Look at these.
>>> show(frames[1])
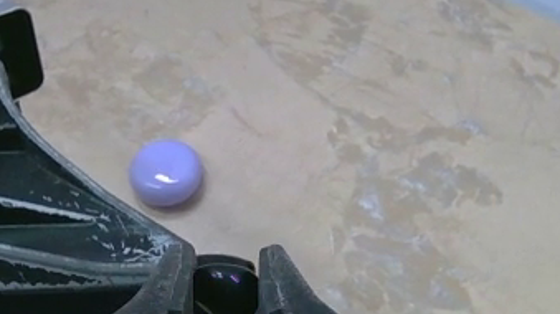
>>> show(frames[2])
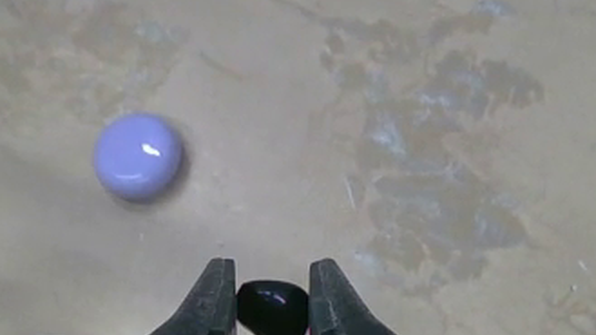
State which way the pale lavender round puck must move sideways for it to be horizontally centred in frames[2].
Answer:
right
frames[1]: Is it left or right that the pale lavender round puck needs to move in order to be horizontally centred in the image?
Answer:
right
